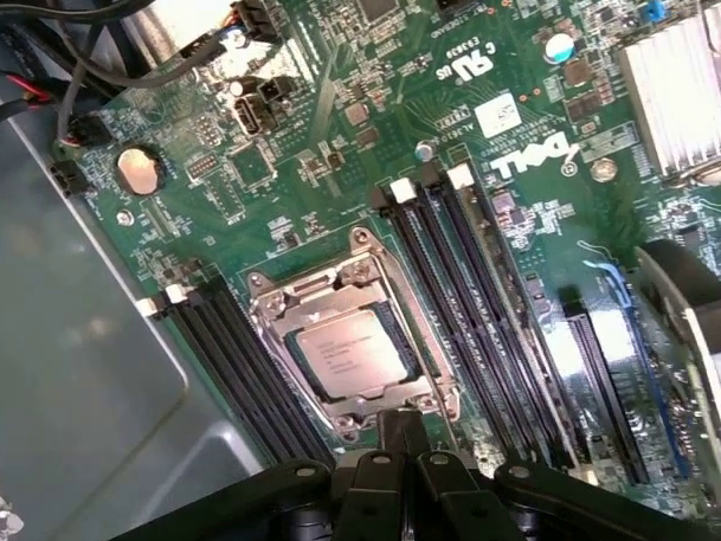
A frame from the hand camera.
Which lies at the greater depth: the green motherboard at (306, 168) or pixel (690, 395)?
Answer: The green motherboard at (306, 168)
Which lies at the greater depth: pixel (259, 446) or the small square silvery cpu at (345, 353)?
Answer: Pixel (259, 446)
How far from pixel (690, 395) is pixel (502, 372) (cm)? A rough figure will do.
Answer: About 9 cm
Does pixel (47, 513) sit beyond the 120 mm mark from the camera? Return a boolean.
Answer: True
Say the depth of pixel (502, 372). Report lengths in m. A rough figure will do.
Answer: About 0.20 m
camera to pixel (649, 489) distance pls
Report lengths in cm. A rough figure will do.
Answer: About 21 cm
